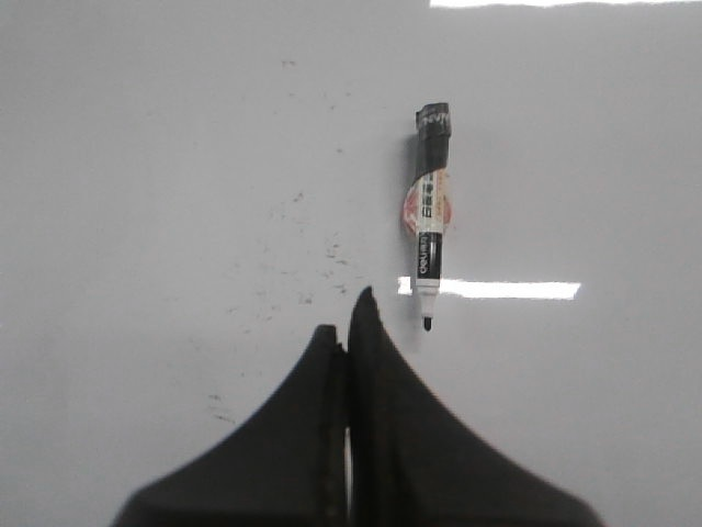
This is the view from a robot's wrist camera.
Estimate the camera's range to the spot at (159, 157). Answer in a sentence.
The scene depth at the spot at (159, 157) is 13.8 inches.

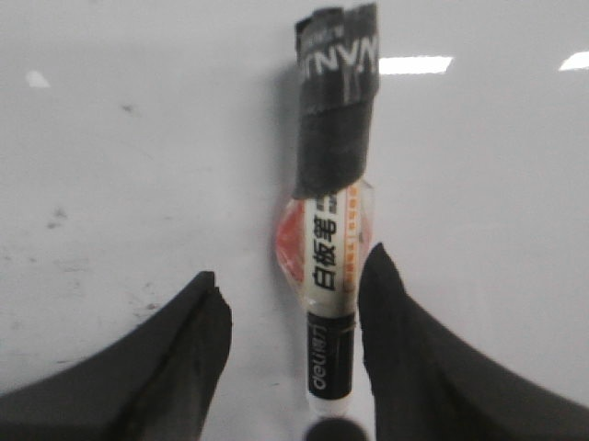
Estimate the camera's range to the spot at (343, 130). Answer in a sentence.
The scene depth at the spot at (343, 130) is 4.5 inches.

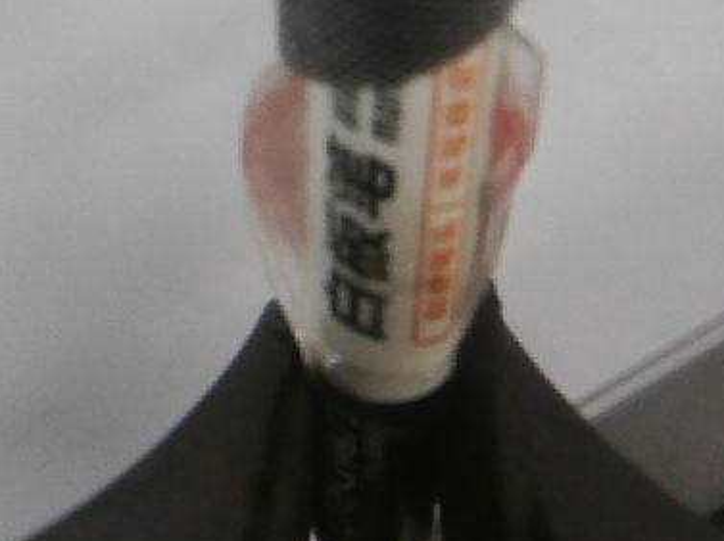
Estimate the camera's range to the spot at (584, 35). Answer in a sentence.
The scene depth at the spot at (584, 35) is 10.2 inches.

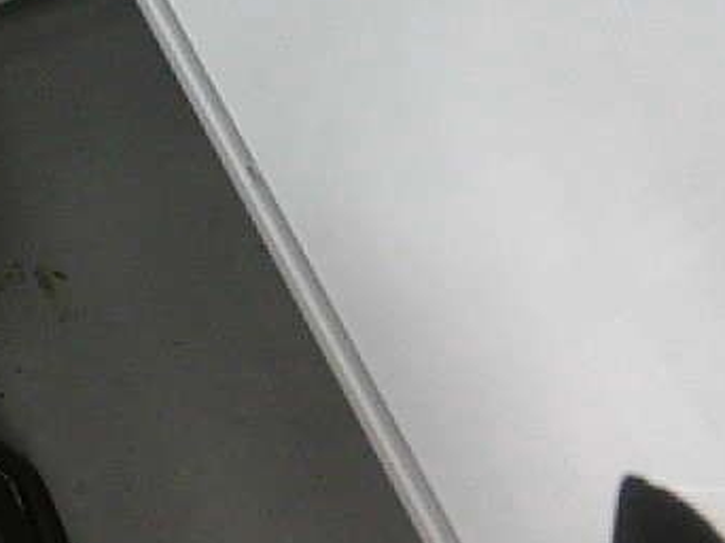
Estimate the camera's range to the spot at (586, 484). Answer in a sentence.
The scene depth at the spot at (586, 484) is 14.8 inches.

